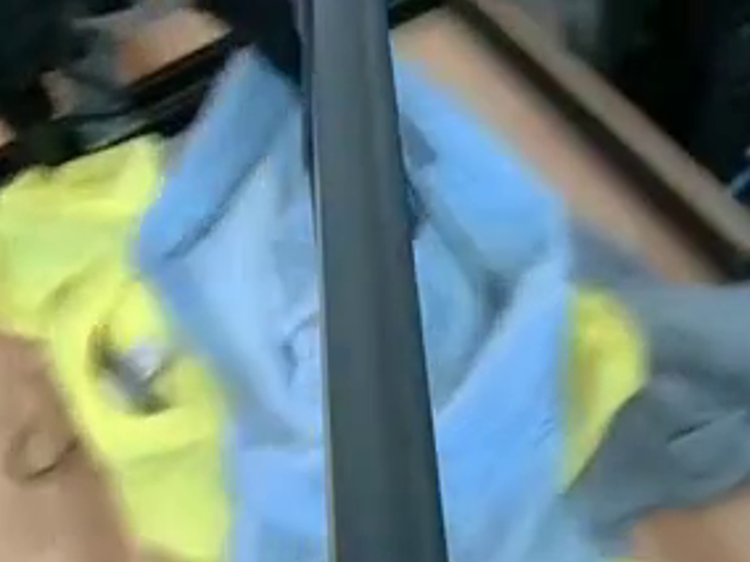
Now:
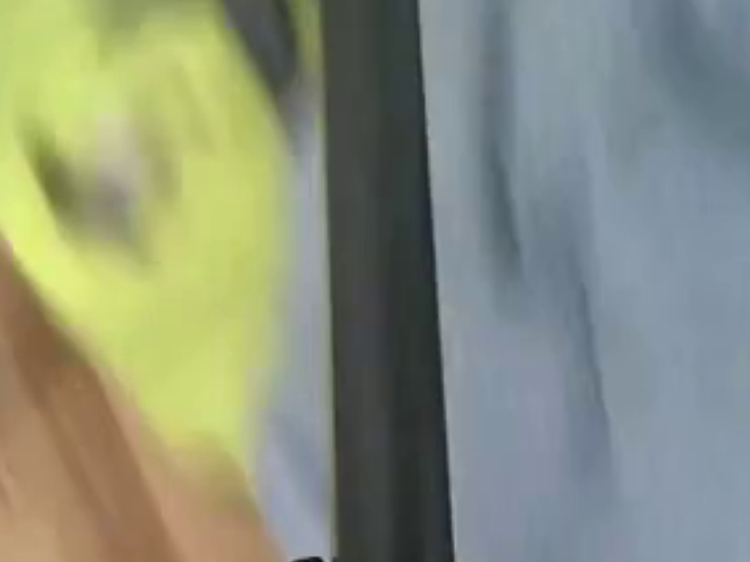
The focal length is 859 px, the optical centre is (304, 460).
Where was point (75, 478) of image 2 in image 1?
[80, 533]
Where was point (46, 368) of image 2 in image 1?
[70, 462]
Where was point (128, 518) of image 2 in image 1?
out of view
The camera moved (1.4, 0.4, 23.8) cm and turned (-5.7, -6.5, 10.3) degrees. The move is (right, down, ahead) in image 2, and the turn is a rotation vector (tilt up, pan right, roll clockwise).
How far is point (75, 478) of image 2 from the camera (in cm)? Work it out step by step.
Same point in image 1: (80, 533)
Lens distortion: small
Without the rotation = (80, 533) rotated by (5.7, 6.5, -10.3) degrees = (191, 476)
Disparity in x = 191 − 75 = 116 px
Pixels from centre = 191 − 304 = -113 px
Depth = (focal length × move right − pixels from centre × move ahead) / disparity = (859 × 1.4 − (-113) × 23.8) / 116 = (1202.6 − (-2689.4)) / 116 = 3892 / 116 = 33.6 cm
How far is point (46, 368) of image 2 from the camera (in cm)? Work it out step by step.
Same point in image 1: (70, 462)
Lens distortion: small
Without the rotation = (70, 462) rotated by (5.7, 6.5, -10.3) degrees = (168, 410)
Disparity in x = 168 − 46 = 122 px
Pixels from centre = 168 − 304 = -136 px
Depth = (focal length × move right − pixels from centre × move ahead) / disparity = (859 × 1.4 − (-136) × 23.8) / 122 = (1202.6 − (-3236.8)) / 122 = 4439.4 / 122 = 36.4 cm
